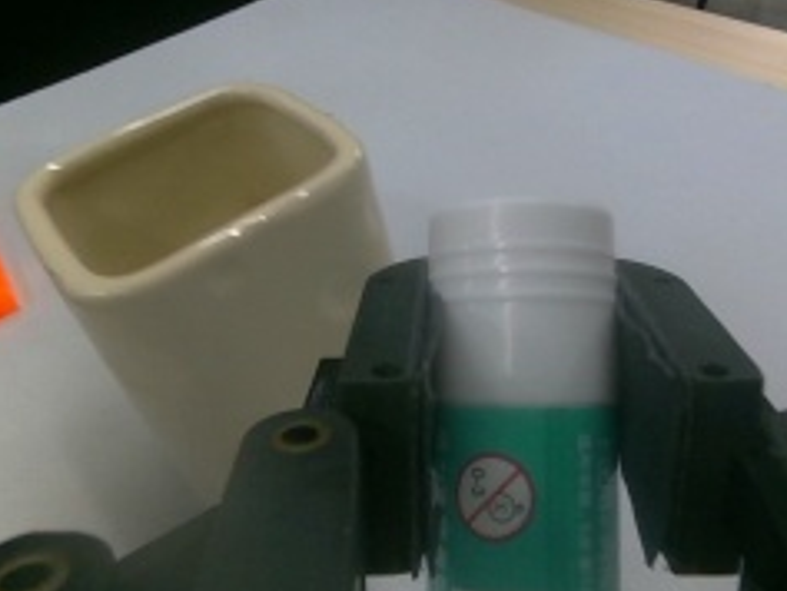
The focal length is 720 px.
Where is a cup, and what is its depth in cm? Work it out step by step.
Location: (154, 267)
Opposite edges: (102, 352), (366, 167)
Size in the image = sqrt((366 - 102)**2 + (352 - 167)**2) = 322 px
Actual size ~ 7.6 cm
Depth = focal length * actual size / size in the image = 720 * 7.6 / 322 = 17.0 cm
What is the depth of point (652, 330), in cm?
8.2
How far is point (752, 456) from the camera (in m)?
0.069
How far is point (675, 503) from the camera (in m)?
0.073
